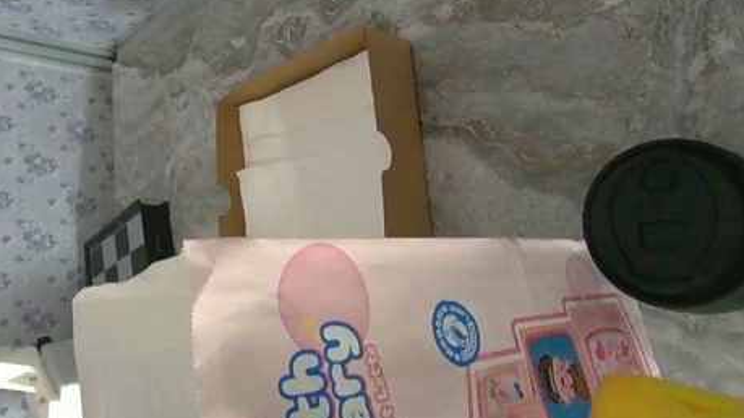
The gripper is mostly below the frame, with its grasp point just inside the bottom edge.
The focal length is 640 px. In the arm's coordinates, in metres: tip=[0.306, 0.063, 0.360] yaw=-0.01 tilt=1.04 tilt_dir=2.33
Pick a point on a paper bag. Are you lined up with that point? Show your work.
Paper bag: pixel (397, 388)
Where the gripper would land if lowered vertically: right of the picture
Error right in the picture: about -0.093 m
Error up in the picture: about -0.013 m
Picture right, in the arm's axes = (cos(yaw), sin(yaw)) = (cos(-0.01), sin(-0.01)) = (1.000, -0.010)
Picture up, in the arm's axes = (-sin(yaw), cos(yaw)) = (0.010, 1.000)
Move = error right * picture right + error up * picture up = -0.093 * (1.000, -0.010) + (-0.013) * (0.010, 1.000) = (-0.093, -0.012) m
New position = tip + move = (0.306, 0.063) + (-0.093, -0.012) = (0.213, 0.051) m
Length of the move = sqrt((-0.093)^2 + (-0.012)^2) = 0.094 m
Lined up (within 0.02 m)? 0.094 >= 0.02, so no
